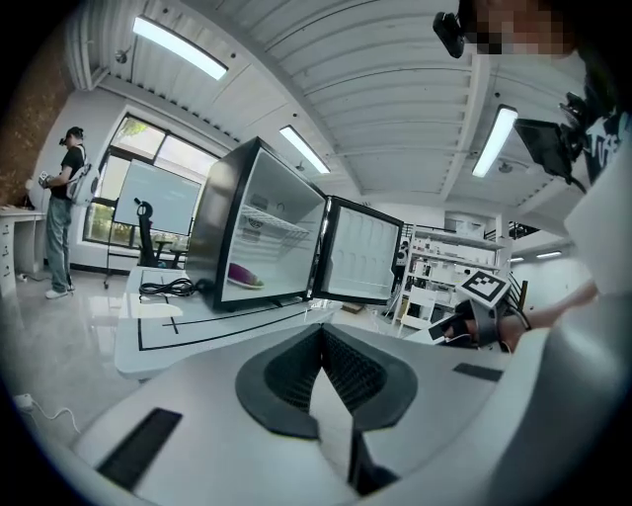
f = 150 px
Which object has the greater depth, the surface at (418, 278) or the eggplant at (244, 276)? Reply in plain English.

Between the surface at (418, 278) and the eggplant at (244, 276), the more distant from the lens is the surface at (418, 278).

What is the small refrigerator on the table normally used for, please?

It is normally used for keeping food and drinks cold.

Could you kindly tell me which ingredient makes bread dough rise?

Yeast

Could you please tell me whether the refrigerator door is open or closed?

The refrigerator door is open.

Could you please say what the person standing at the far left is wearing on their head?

That person is wearing a dark cap.

